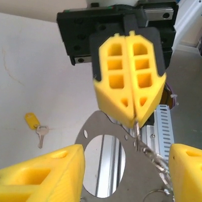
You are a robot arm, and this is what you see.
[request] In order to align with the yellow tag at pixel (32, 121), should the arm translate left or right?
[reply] Hmm, left.
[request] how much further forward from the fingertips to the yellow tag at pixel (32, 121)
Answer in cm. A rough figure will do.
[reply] About 30 cm.
